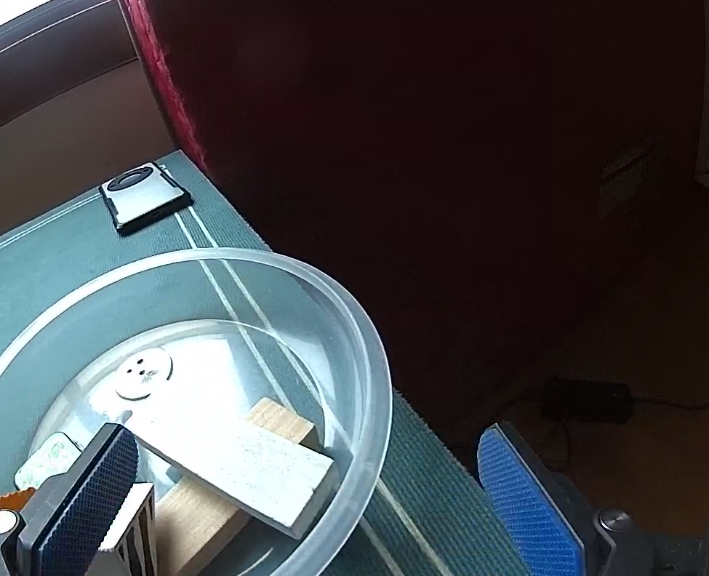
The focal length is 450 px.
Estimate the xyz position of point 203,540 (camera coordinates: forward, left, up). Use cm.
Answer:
(14.2, 5.4, -9.4)

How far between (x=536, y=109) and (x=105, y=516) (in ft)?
2.541

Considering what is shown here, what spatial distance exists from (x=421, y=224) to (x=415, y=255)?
48 mm

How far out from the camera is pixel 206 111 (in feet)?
1.403

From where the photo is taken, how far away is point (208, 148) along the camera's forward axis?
44.9 cm

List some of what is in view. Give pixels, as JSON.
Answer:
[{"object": "clear bowl", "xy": [366, 356]}]

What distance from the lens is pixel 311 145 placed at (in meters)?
0.500

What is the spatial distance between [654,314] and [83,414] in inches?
51.09

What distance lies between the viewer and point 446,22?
510 mm

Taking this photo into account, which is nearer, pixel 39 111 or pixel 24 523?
pixel 24 523

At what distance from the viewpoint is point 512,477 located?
9.4 cm

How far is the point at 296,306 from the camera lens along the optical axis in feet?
0.792

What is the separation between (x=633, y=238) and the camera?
1.099 meters

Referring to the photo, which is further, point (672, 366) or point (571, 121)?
point (672, 366)

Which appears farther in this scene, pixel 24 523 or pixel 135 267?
pixel 135 267

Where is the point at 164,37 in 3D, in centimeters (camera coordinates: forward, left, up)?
(37.3, 18.5, 25.7)

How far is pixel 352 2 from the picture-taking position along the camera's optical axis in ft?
1.440

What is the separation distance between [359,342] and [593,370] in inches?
38.40
